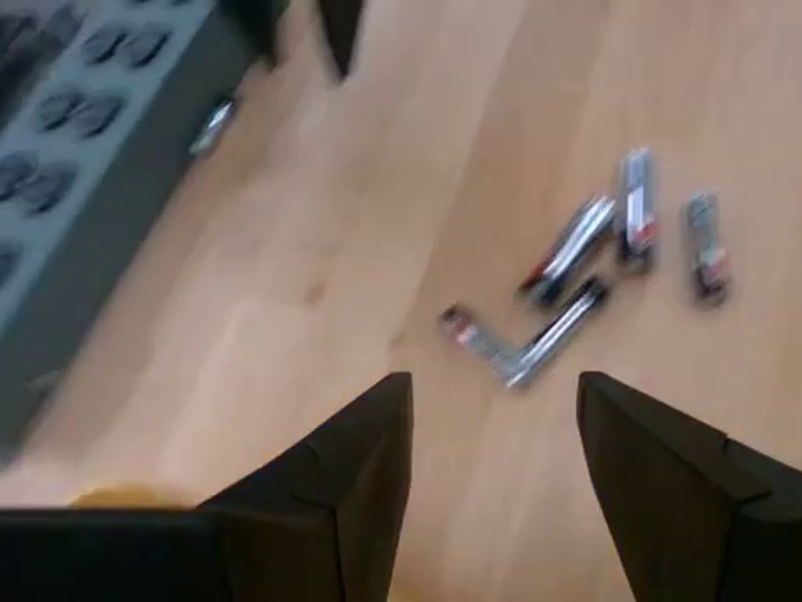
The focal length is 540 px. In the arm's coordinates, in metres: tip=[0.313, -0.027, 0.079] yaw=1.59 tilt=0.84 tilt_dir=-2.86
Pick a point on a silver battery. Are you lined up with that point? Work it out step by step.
Silver battery: pixel (585, 233)
Spot straight below the gripper: (559, 474)
Gap right in the picture ≈ 0.020 m
Gap up in the picture ≈ 0.089 m
Picture right, in the arm's axes = (cos(yaw), sin(yaw)) = (cos(1.59), sin(1.59)) = (-0.019, 1.000)
Picture up, in the arm's axes = (-sin(yaw), cos(yaw)) = (-1.000, -0.019)
Move = gap right × picture right + gap up × picture up = 0.020 × (-0.019, 1.000) + 0.089 × (-1.000, -0.019) = (-0.089, 0.018) m
Target = tip + move = (0.313, -0.027) + (-0.089, 0.018) = (0.224, -0.009) m
Length of the move = √((-0.089)² + 0.018²) = 0.091 m
Lined up (within 0.02 m)? 0.091 ≥ 0.02, so no
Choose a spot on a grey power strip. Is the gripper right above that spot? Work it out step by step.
Grey power strip: pixel (35, 234)
Spot straight below the gripper: (559, 474)
Gap right in the picture ≈ -0.248 m
Gap up in the picture ≈ 0.123 m
Picture right, in the arm's axes = (cos(yaw), sin(yaw)) = (cos(1.59), sin(1.59)) = (-0.019, 1.000)
Picture up, in the arm's axes = (-sin(yaw), cos(yaw)) = (-1.000, -0.019)
Move = gap right × picture right + gap up × picture up = -0.248 × (-0.019, 1.000) + 0.123 × (-1.000, -0.019) = (-0.118, -0.250) m
Target = tip + move = (0.313, -0.027) + (-0.118, -0.250) = (0.195, -0.277) m
Length of the move = √((-0.118)² + (-0.250)²) = 0.276 m
Lined up (within 0.02 m)? 0.276 ≥ 0.02, so no
